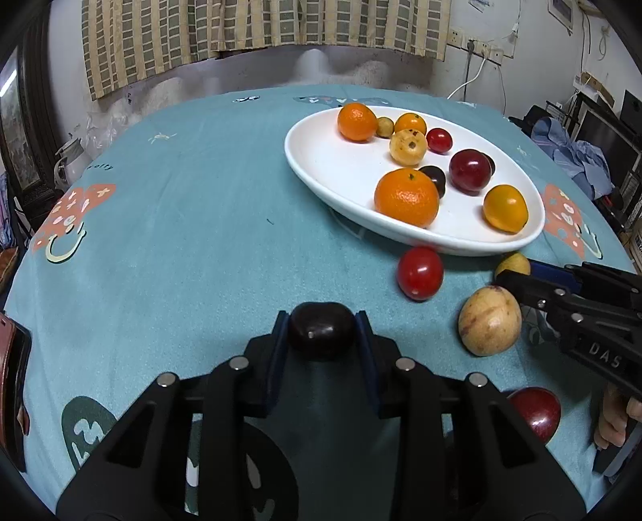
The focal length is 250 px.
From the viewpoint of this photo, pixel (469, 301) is 0.117 m away.
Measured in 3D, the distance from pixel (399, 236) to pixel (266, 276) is 0.081 m.
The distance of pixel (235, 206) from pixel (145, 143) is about 0.269 m.
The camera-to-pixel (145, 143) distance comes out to 0.284 m.
